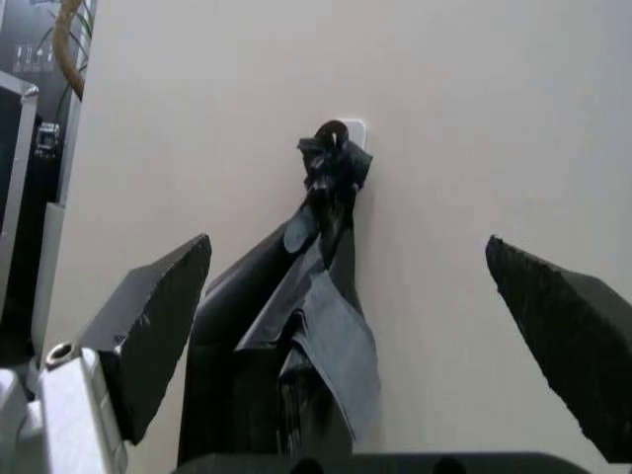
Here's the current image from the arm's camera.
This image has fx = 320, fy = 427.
The surface at column 448, row 243 and the surface at column 403, row 284: distance, in centimeters? Round it.

About 6 centimetres.

The surface at column 159, row 387 and the surface at column 347, row 21: distance, in centimeters? Round it.

About 42 centimetres.

The surface at column 150, row 247 and the surface at column 458, row 350: distance, in centimeters? Round it.

About 47 centimetres.

